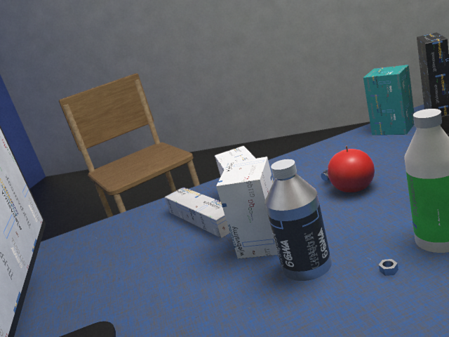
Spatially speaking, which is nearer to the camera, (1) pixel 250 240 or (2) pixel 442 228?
(2) pixel 442 228

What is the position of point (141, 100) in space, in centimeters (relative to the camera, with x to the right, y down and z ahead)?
(-43.6, -35.5, 238.7)

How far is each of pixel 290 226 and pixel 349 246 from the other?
12.2 cm

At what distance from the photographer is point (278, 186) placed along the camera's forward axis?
1.849 ft

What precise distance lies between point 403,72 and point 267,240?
491 mm

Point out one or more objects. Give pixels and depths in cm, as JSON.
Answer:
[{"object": "bottle", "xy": [429, 181], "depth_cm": 53.6}]

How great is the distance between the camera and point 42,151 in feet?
13.306

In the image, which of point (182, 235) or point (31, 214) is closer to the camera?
point (31, 214)

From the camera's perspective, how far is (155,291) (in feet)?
2.155

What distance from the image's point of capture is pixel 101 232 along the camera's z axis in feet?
2.921

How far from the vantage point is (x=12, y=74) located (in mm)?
3795

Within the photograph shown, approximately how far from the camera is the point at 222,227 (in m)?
0.744

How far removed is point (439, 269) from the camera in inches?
21.40

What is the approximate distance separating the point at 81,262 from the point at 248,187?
1.185 ft

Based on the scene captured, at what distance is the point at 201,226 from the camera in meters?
0.792

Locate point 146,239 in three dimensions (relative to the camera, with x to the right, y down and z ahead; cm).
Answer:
(-14.0, 12.7, 81.3)

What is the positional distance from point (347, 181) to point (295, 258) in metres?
0.215

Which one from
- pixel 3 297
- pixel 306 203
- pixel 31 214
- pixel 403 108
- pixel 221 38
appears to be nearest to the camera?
pixel 3 297
